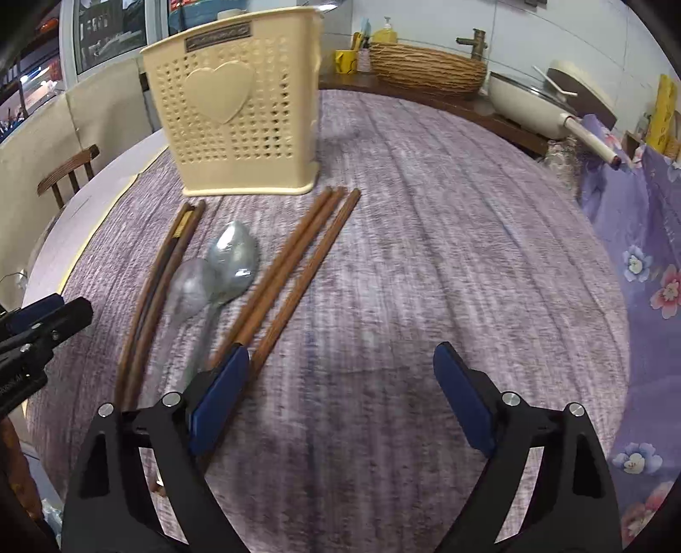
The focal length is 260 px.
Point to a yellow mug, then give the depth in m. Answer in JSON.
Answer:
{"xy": [345, 60], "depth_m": 0.762}

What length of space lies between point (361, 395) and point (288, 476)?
52 millimetres

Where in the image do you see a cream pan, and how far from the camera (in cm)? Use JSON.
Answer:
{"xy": [536, 106], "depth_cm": 39.8}

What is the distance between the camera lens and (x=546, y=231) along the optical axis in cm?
20.5

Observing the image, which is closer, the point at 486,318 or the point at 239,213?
the point at 486,318

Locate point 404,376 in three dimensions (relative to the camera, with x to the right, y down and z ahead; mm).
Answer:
(31, 50, 121)

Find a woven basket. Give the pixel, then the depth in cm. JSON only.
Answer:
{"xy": [425, 68], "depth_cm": 50.4}

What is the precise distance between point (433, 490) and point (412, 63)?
79.5cm

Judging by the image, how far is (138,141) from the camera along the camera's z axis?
67.1 cm

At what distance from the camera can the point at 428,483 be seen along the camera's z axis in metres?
0.085

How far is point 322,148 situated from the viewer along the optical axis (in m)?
0.277

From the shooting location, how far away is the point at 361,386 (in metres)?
0.118

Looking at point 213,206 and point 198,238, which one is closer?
point 198,238

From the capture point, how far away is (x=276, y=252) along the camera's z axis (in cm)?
17.0

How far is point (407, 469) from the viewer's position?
91 millimetres

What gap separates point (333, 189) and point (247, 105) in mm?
101

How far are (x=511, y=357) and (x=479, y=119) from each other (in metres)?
0.634

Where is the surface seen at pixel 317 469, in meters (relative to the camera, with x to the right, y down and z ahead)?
(-0.010, 0.085, 0.091)

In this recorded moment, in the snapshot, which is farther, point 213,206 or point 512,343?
point 213,206

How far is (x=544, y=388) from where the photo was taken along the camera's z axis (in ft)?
0.360
